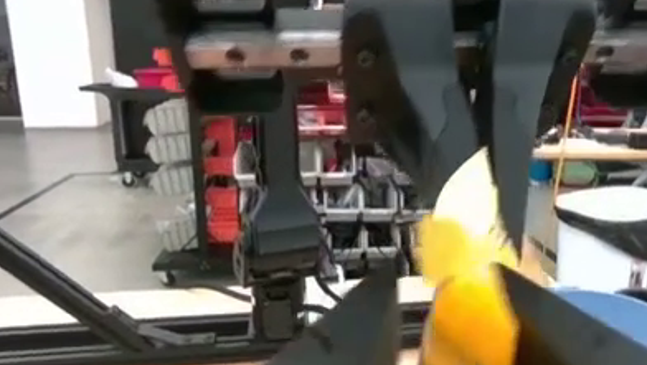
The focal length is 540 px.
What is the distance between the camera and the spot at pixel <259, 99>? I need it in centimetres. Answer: 19.4
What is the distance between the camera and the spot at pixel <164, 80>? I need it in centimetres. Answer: 277.5
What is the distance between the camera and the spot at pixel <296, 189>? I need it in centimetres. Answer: 52.8
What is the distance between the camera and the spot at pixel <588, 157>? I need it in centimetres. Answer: 209.5
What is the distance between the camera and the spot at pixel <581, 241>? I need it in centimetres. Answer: 192.2
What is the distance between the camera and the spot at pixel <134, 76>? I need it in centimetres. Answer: 403.4
